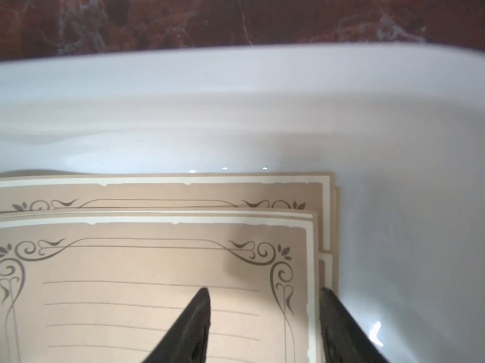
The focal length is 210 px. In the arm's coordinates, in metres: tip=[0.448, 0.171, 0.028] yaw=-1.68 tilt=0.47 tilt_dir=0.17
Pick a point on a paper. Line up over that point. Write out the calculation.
Paper: pixel (83, 284)
Where the gripper would land: (267, 285)
Gap right in the picture ≈ -0.106 m
Gap up in the picture ≈ -0.007 m
Picture right, in the arm's axes = (cos(yaw), sin(yaw)) = (cos(-1.68), sin(-1.68)) = (-0.109, -0.994)
Picture up, in the arm's axes = (-sin(yaw), cos(yaw)) = (0.994, -0.109)
Move = gap right * picture right + gap up * picture up = -0.106 * (-0.109, -0.994) + (-0.007) * (0.994, -0.109) = (0.005, 0.106) m
New position = tip + move = (0.448, 0.171) + (0.005, 0.106) = (0.453, 0.277) m
Distance to move = sqrt(0.005^2 + 0.106^2) = 0.106 m
Lined up already (within 0.02 m)? 0.106 >= 0.02, so no
